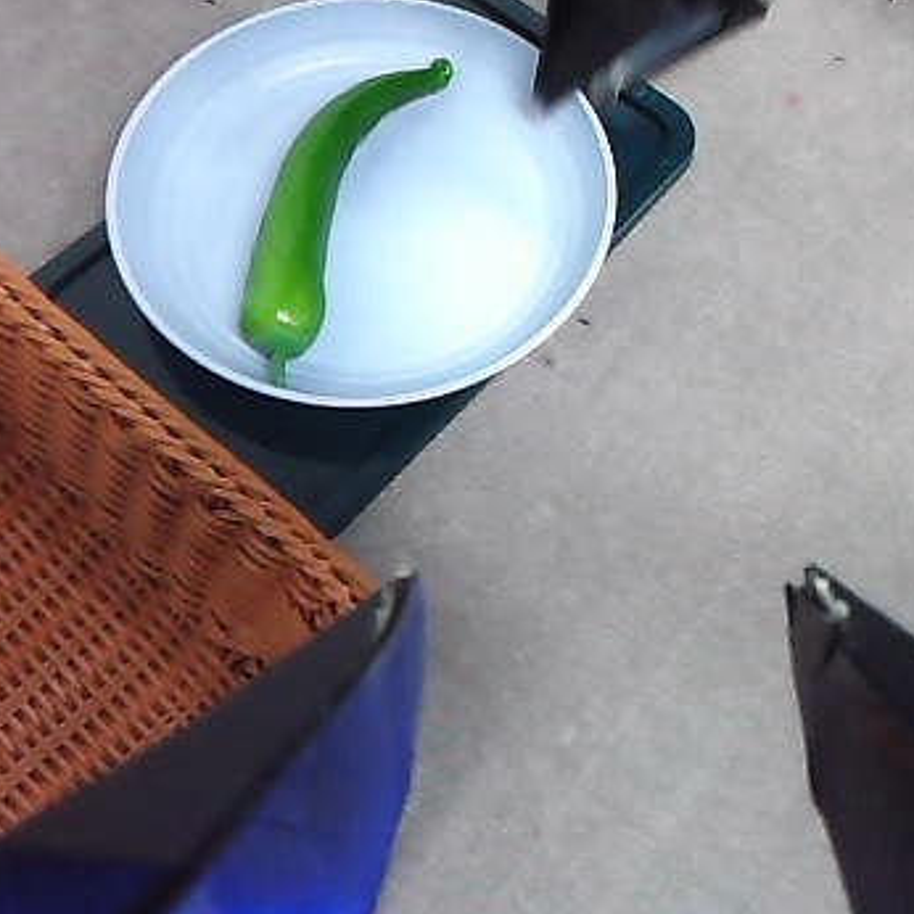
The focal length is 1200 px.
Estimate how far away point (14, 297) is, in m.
0.414
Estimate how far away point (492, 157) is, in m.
0.535
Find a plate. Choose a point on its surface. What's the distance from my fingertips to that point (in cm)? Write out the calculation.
Where the fingertips would meet: pixel (610, 611), depth ~ 13.3 cm
Plate: pixel (476, 196), depth ~ 52.3 cm
Forward = object depth - fingertip depth = 52.3 - 13.3 = 39.0 cm
Right of the fingertips ~ -5.9 cm
Down from the fingertips ~ -10.2 cm
Total distance = sqrt(forward**2 + right**2 + down**2) = sqrt(39.0**2 + (-5.9)**2 + (-10.2)**2) = 40.7 cm
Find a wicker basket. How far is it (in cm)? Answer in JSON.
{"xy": [91, 571], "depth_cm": 41.8}
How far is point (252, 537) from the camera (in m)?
0.381
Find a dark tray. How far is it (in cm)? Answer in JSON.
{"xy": [331, 458], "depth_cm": 45.6}
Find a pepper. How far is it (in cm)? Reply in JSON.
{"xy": [283, 307], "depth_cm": 45.8}
